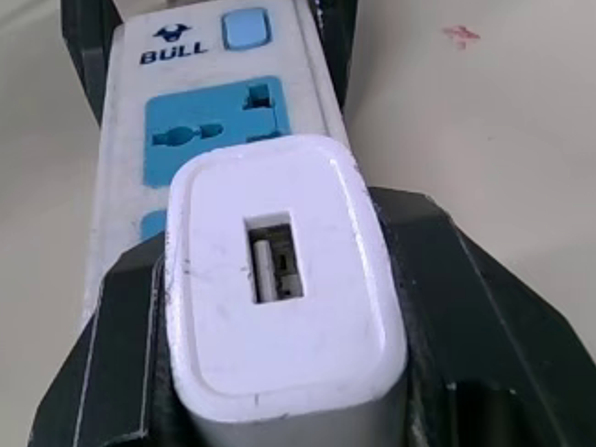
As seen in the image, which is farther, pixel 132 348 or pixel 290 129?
pixel 290 129

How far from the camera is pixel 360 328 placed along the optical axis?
69 millimetres

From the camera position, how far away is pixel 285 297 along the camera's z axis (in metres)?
0.08

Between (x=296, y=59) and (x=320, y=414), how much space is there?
127 millimetres

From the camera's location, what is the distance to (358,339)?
2.69 inches

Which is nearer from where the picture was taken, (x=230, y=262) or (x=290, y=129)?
(x=230, y=262)

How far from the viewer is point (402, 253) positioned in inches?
3.16

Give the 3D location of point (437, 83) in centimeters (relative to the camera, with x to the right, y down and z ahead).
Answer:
(3.9, -4.0, 21.0)

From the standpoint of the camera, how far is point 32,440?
2.43 inches

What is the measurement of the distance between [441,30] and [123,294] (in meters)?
0.17

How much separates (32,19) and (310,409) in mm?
267

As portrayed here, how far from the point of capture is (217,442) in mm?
68

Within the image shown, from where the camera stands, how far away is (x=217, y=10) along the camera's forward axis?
0.650 ft

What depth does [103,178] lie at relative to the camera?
6.20 inches

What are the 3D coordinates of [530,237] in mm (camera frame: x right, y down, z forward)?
(52, 3, 170)

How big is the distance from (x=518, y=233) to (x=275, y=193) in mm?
102

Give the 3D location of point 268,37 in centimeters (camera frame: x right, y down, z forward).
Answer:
(-0.8, -4.7, 18.5)

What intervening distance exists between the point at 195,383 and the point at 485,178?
0.434 feet

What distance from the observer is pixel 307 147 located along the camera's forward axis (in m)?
0.09

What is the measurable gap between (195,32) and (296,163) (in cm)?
11.7
